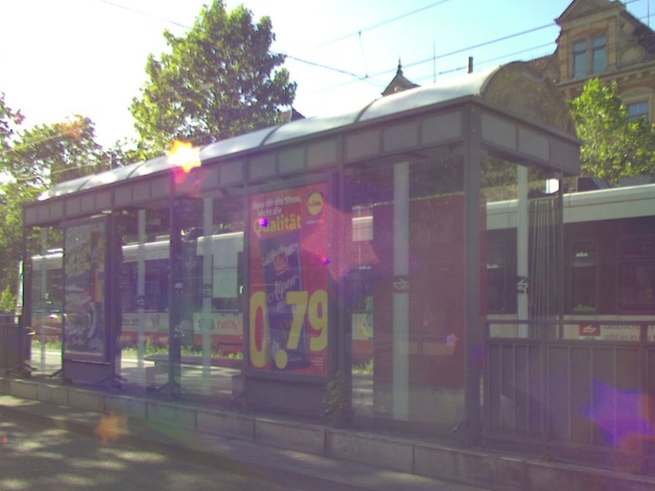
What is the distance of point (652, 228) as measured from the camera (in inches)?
430

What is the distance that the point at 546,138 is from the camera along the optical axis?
6.15 metres

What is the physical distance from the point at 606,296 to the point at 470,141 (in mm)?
7085

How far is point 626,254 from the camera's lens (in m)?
13.4

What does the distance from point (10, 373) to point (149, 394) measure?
3555 mm

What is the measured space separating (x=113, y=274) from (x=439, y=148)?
5.23m

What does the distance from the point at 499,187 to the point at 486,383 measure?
8.92ft

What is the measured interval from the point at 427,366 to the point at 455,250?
0.95m

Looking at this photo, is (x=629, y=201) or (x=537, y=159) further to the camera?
(x=629, y=201)

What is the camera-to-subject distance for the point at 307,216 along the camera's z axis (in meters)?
6.61

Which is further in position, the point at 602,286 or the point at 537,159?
the point at 602,286

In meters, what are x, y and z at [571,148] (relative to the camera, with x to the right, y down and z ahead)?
(2.26, -0.87, 6.48)

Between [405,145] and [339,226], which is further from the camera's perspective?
[339,226]

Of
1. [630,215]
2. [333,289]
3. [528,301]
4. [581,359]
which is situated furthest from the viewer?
[630,215]

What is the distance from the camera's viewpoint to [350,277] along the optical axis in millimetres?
6319

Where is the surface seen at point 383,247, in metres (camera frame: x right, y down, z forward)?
(0.50, 0.02, 6.20)

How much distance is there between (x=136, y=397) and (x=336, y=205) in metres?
3.82

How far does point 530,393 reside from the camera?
15.9 feet

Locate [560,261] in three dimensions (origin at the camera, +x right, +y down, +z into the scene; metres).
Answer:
(2.08, 0.13, 6.20)

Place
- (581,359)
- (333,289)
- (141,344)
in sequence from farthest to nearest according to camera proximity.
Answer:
1. (141,344)
2. (333,289)
3. (581,359)

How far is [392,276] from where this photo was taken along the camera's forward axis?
6095 millimetres

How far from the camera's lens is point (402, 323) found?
5823 millimetres

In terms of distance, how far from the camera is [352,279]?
6.27 m
